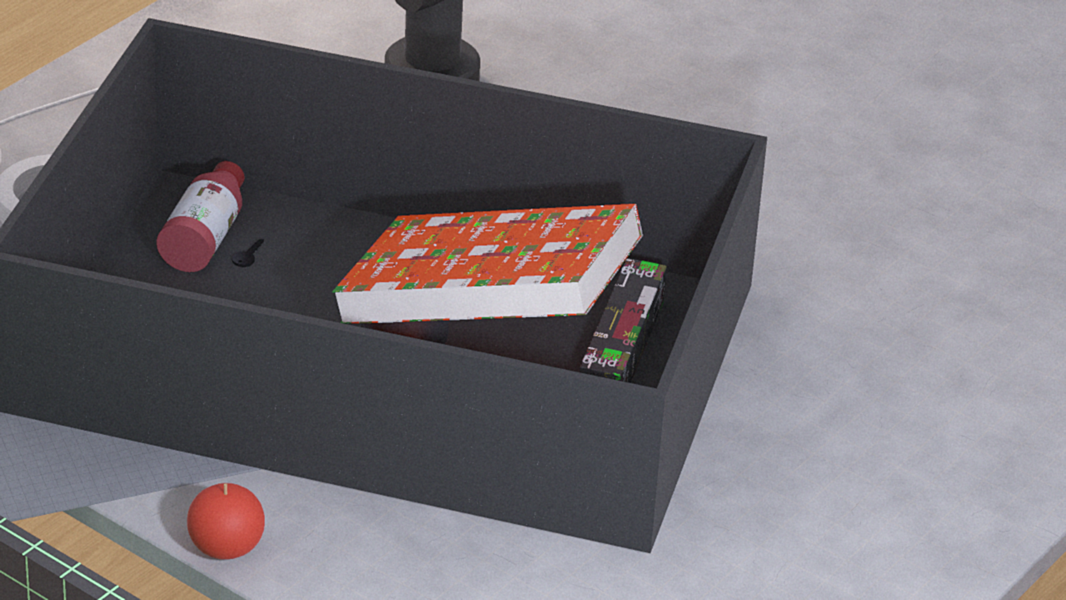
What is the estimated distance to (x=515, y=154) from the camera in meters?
3.08

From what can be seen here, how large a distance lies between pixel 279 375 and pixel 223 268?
0.32 m

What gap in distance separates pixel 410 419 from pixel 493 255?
0.615 feet

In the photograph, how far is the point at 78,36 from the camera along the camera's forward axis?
5057mm

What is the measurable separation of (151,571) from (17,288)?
1.33 meters

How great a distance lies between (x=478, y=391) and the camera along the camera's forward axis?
2741 millimetres

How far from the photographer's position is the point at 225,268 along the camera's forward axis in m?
3.08

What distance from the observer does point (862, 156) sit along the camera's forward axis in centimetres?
329.1

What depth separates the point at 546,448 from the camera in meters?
2.76

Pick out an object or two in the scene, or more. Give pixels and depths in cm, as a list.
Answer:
- key (246, 256): 309.3 cm
- bottle (201, 218): 305.8 cm

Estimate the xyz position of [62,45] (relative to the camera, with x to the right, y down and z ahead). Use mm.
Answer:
(-719, -389, 5034)

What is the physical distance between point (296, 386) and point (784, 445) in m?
0.45

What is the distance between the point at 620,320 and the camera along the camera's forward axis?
2.97m

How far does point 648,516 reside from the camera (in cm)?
277.0

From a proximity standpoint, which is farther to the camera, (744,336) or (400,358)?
(744,336)

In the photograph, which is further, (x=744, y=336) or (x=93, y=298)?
(x=744, y=336)

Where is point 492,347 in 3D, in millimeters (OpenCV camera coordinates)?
(-37, 44, 3005)
